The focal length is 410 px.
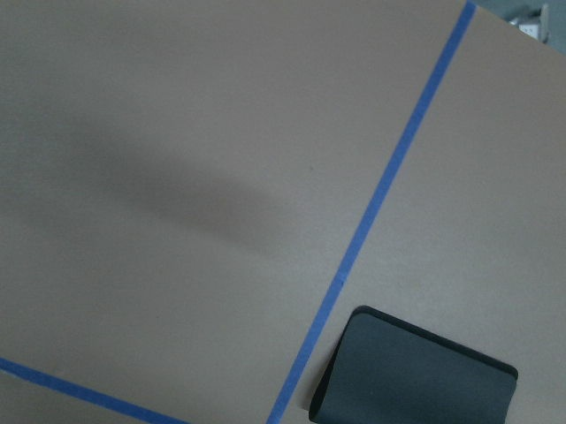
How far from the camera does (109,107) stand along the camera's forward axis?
0.974 feet

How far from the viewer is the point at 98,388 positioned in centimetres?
31.5

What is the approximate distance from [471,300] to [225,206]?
0.224 metres

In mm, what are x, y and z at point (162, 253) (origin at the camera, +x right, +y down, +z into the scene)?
(-92, 33, 312)

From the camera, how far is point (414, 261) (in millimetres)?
340

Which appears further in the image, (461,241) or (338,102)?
(461,241)

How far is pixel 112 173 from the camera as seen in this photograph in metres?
0.301

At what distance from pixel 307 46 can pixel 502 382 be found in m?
0.329

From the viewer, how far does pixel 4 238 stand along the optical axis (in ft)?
0.971

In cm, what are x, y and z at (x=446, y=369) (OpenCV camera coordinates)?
(13.8, 13.5, 34.6)

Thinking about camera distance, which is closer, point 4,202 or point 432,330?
point 4,202

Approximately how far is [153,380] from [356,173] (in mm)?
229

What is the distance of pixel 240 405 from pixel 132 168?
0.680 ft

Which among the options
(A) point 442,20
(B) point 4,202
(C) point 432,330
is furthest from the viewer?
(C) point 432,330

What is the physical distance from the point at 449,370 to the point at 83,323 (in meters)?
0.299

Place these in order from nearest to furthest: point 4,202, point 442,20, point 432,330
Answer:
point 4,202
point 442,20
point 432,330

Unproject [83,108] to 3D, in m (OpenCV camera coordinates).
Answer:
(-0.144, -0.074, 0.295)

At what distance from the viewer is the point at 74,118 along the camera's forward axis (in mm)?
295

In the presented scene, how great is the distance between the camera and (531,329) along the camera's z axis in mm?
361

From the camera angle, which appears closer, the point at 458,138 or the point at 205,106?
the point at 205,106

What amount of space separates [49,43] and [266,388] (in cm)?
30.8

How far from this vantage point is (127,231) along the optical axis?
0.307 metres

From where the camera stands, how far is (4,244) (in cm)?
29.6
